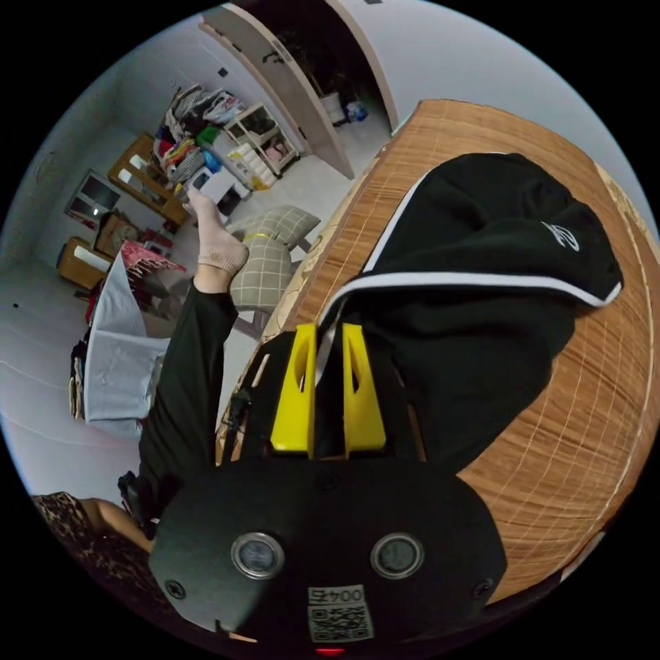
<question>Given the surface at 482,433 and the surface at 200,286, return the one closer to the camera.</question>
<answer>The surface at 482,433</answer>
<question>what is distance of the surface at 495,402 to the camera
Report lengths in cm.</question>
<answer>14.7 centimeters</answer>
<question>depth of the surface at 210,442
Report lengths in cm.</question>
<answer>29.0 centimeters</answer>
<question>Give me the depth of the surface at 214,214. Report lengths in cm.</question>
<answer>37.3 centimeters</answer>
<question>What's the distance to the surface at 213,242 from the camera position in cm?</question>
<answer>37.0 centimeters</answer>
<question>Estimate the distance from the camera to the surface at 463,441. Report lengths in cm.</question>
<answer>15.1 centimeters</answer>
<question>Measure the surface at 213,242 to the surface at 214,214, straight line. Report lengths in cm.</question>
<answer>8.7 centimeters</answer>
